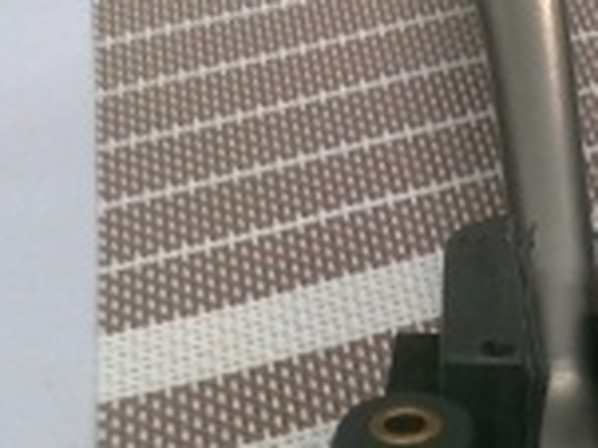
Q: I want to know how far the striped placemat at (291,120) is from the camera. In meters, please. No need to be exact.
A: Roughly 0.15 meters from the viewpoint.
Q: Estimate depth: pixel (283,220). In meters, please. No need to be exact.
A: It's roughly 0.14 meters from the lens.
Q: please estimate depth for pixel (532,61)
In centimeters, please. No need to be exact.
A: Its depth is about 12 centimeters.
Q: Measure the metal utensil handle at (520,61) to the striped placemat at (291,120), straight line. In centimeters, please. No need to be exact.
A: It's about 5 centimeters.
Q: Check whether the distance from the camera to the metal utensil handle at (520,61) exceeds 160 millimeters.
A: no
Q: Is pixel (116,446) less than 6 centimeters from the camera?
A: no
